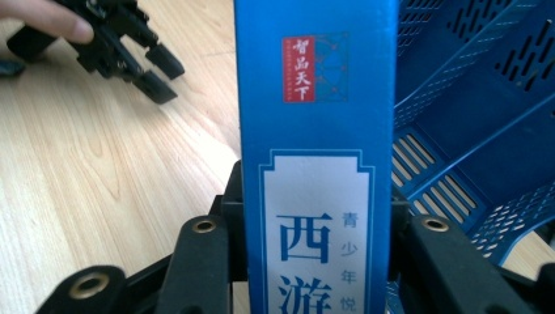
Q1. Find the distance between the blue book at pixel (317, 131) and the camera. (Unit: inches) Leave out the unit.
A1. 2.5

Q2. How far is it from the point at (18, 138) over to the point at (334, 216) (inches)? Leave out the unit.
A2. 11.8

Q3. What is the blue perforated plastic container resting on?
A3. A light wood-grain surface

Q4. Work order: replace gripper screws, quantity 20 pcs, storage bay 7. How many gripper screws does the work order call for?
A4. The work order calls for 20 pcs of gripper screws.

Q5. distance camera the point at (18, 138)
(Unit: inches) Leave out the unit.
A5. 9.7

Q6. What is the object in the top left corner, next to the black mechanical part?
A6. It is part of a person's hand.

Q7. Estimate the distance that separates the blue book at pixel (317, 131) and the point at (179, 147). (Unit: inches) Leave out the unit.
A7. 10.2

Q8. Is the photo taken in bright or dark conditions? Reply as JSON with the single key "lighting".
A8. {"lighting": "bright"}

